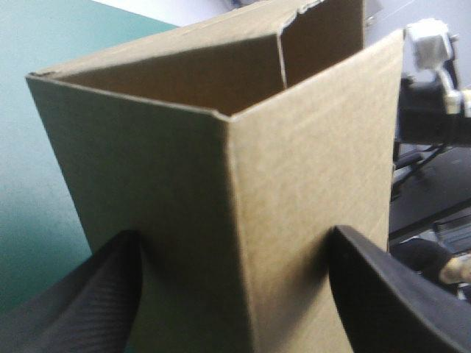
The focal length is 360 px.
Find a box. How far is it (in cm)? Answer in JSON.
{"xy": [294, 184], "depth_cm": 9.3}
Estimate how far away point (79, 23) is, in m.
0.492
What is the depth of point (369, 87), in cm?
11.7
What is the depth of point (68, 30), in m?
0.468
